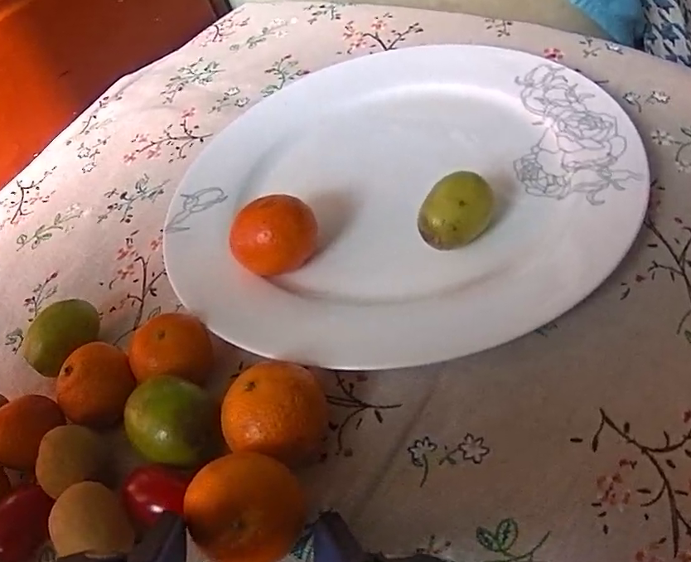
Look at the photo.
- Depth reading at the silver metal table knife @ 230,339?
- I'd need a view that shows the silver metal table knife, and this one doesn't.
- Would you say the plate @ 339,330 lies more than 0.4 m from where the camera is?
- No.
